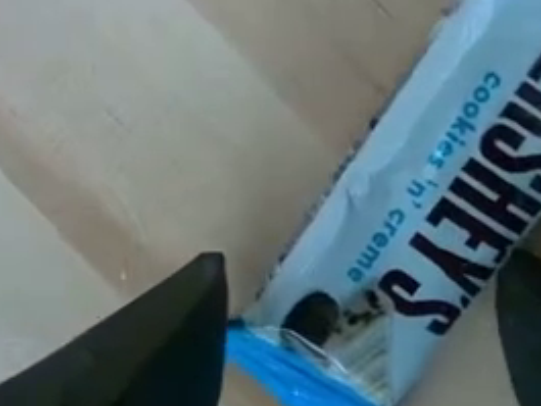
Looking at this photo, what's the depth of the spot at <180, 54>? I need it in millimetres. Depth: 110 mm.
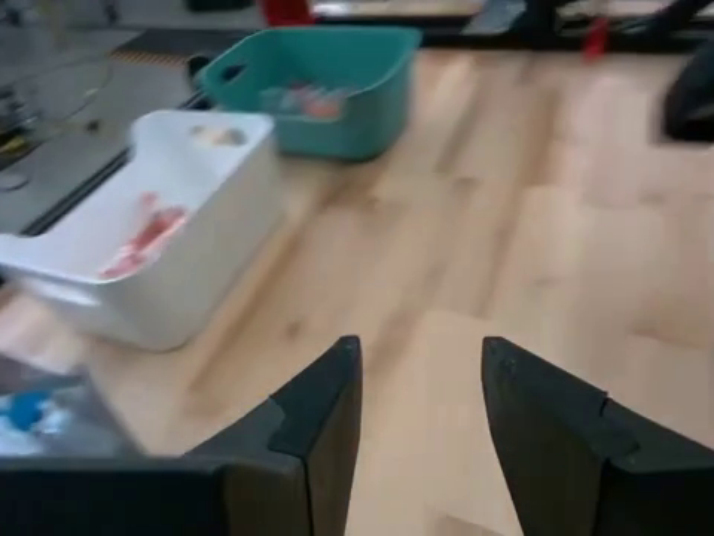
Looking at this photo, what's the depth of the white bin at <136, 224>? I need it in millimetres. Depth: 435 mm.
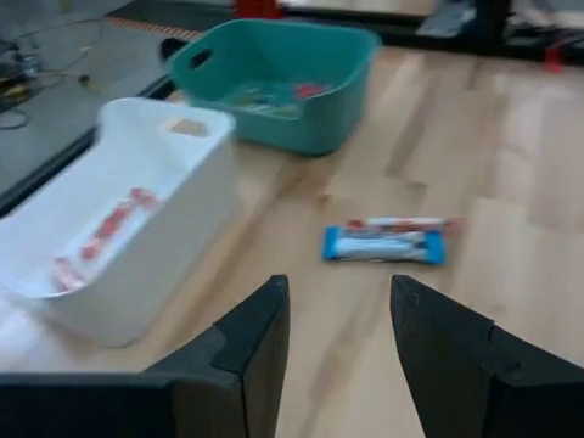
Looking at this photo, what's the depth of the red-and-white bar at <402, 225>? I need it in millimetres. Depth: 321 mm.
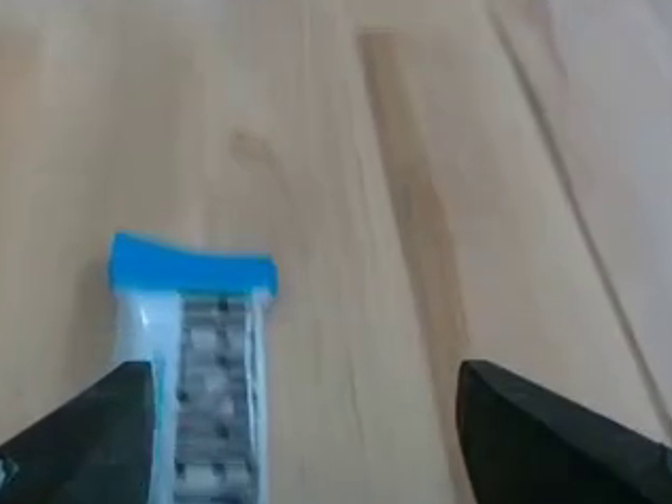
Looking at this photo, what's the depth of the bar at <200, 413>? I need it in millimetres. Depth: 119 mm.
